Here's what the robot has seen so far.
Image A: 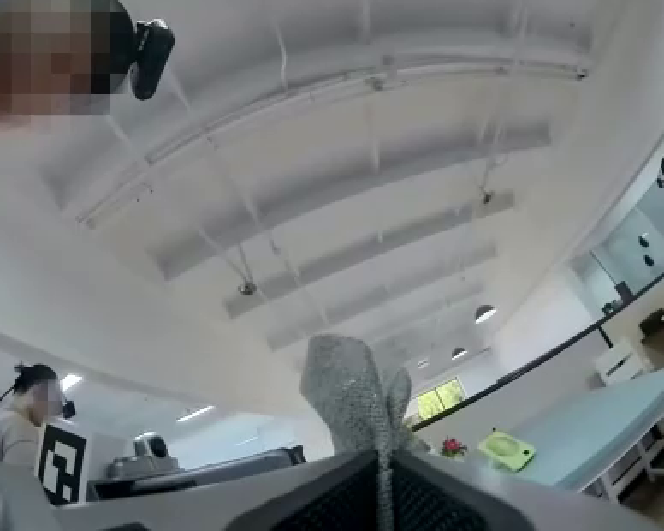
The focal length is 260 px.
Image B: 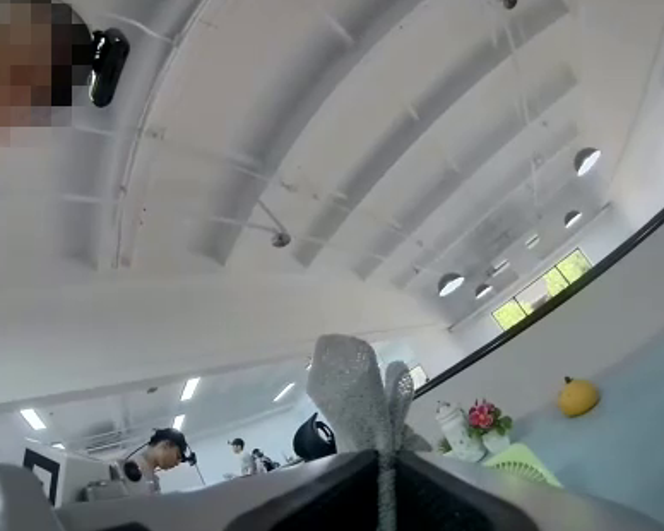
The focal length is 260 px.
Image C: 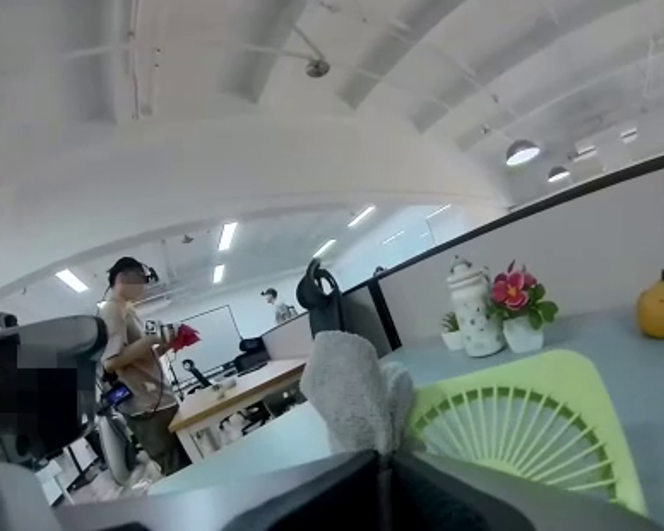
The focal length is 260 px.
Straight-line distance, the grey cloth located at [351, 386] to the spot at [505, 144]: 19.6 ft.
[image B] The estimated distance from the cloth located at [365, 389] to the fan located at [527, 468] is 1.1 ft.
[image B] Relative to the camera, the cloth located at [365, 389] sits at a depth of 0.3 ft.
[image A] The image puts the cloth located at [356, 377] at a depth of 0.4 ft.
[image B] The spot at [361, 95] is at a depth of 8.6 ft.
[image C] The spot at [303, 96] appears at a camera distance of 10.1 ft.
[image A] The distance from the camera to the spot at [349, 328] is 17.7 ft.
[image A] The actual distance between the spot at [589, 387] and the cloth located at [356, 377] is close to 5.7 ft.
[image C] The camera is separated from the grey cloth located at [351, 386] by 0.4 ft.
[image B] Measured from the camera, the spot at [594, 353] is 1.4 ft away.
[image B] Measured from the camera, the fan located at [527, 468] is 0.7 ft away.
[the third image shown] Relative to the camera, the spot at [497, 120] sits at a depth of 12.6 ft.
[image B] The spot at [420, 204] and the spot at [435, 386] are 13.5 ft apart.
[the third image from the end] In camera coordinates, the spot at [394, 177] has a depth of 10.0 ft.
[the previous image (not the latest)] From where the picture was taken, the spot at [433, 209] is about 13.9 ft away.
